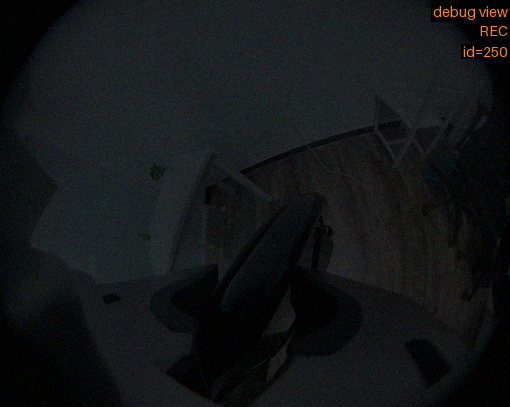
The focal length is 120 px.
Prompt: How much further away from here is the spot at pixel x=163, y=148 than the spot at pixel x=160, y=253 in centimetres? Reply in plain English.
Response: 36.0 centimetres more distance.

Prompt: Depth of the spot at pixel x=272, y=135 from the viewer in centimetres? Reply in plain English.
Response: 92.3 centimetres.

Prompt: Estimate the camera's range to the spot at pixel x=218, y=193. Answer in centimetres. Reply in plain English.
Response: Estimated at 162.5 centimetres.

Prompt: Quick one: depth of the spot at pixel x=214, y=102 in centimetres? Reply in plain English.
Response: I'd estimate 62.4 centimetres.

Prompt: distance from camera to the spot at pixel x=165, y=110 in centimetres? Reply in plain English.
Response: I'd say 60.0 centimetres.

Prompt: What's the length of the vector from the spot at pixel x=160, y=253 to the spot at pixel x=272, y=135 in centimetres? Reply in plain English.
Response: Roughly 118.4 centimetres.

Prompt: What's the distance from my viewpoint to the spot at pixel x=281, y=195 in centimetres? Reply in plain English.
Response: Its depth is about 110.3 centimetres.

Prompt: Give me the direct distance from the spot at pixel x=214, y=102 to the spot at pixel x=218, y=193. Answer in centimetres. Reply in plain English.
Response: Roughly 114.9 centimetres in a straight line.

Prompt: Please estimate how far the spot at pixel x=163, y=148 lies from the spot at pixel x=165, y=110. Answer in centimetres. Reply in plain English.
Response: Around 43.1 centimetres.

